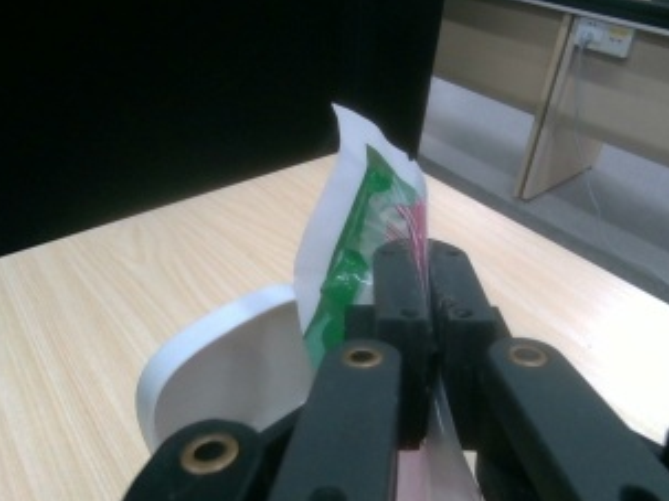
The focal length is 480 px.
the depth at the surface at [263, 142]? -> 1.063 m
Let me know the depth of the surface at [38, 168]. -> 0.775 m
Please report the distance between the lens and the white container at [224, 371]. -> 0.160 m
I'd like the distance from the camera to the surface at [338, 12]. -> 1.052 m
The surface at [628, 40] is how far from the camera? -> 1.373 m
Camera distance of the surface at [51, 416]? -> 0.331 m
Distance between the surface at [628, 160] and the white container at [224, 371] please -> 2.666 m
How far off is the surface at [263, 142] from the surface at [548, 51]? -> 1.103 m
